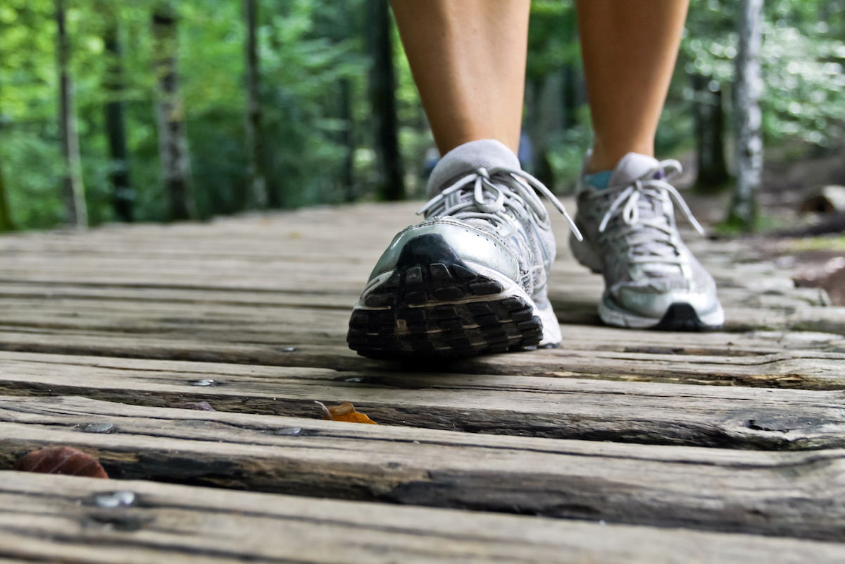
Estimate depth: the black rubber outsole at pixel (439, 310).
A: 182 cm B: 58 cm C: 103 cm

B

Work out how far the shoe toe box at pixel (448, 248) is from the camera's viewpoint.
A: 99 cm B: 57 cm C: 170 cm

B

Measure how much further back point (375, 413) is relative to point (277, 469).
A: 17 cm B: 8 cm

B

